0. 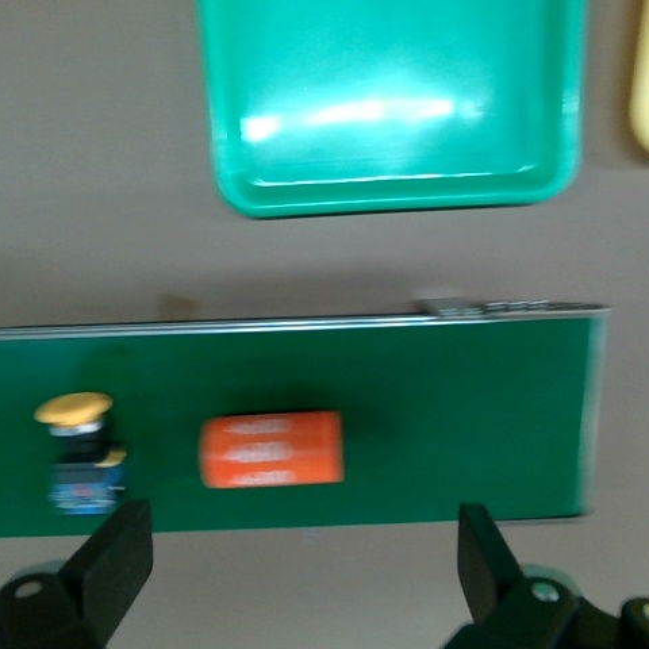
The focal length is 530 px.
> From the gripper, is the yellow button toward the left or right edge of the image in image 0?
left
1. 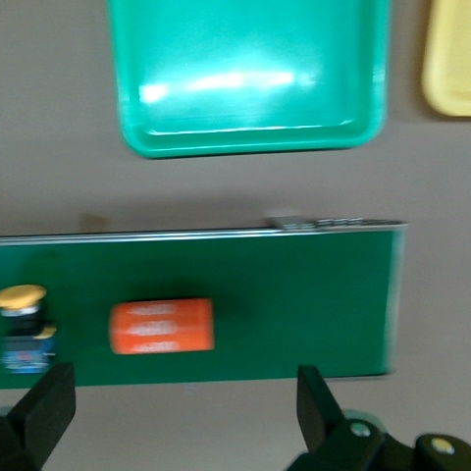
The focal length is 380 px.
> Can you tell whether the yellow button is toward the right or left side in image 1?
left
